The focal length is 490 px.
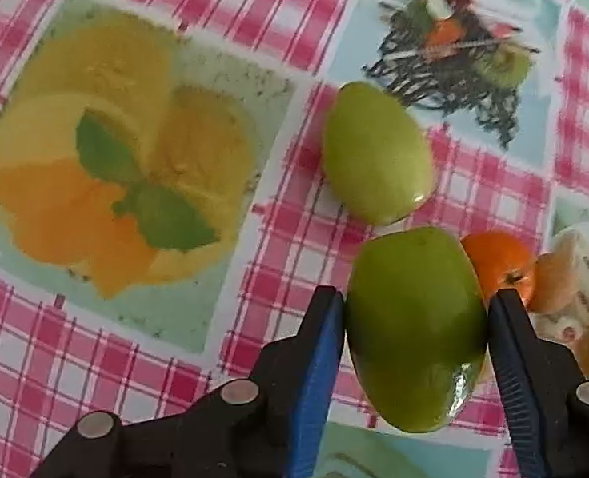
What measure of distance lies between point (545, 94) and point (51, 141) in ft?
0.779

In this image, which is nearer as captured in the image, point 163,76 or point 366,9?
point 163,76

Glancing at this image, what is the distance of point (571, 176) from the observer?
0.220 m

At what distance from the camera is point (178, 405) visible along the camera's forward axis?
16.9cm

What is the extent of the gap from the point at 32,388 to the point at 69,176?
3.16 inches

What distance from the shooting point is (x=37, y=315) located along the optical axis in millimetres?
164

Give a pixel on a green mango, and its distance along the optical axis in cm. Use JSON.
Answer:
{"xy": [416, 332], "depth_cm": 10.5}

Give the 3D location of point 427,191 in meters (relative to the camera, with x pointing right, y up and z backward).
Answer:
(0.048, 0.017, -0.172)

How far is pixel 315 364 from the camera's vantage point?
0.301 feet

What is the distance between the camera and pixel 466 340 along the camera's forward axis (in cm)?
10.4

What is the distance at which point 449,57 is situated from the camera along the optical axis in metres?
0.218

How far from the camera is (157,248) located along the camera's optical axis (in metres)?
0.178

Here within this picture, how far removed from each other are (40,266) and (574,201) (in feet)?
0.795

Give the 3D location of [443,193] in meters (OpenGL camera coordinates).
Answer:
(0.064, 0.019, -0.204)

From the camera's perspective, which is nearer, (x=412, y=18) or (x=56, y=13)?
(x=56, y=13)

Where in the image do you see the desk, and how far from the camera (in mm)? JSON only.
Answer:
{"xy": [2, 344], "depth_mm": 159}

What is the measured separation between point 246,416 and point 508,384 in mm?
52

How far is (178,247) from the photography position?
17.9 centimetres
